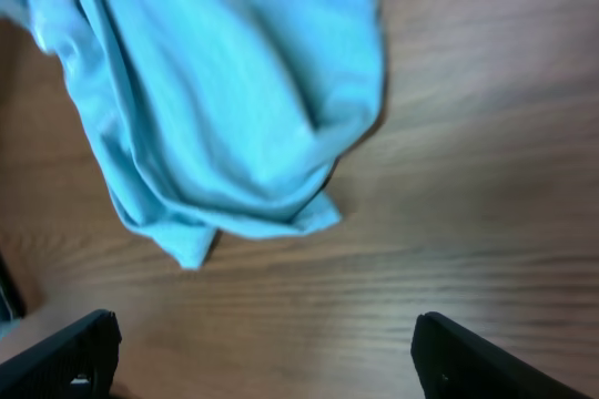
Measured at the fingertips, my distance to the blue cloth seen at [225, 88] is 18 cm.
